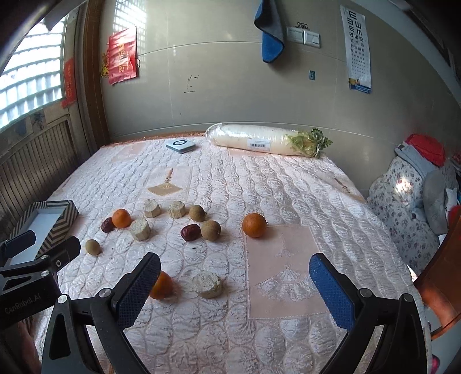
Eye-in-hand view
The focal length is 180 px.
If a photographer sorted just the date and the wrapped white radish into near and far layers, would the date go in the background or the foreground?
The foreground
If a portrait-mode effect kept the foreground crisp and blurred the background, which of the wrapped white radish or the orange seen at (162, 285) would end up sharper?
The orange
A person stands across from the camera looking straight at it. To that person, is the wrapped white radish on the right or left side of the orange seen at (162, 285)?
Left
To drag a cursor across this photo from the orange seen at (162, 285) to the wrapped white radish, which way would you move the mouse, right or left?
Right
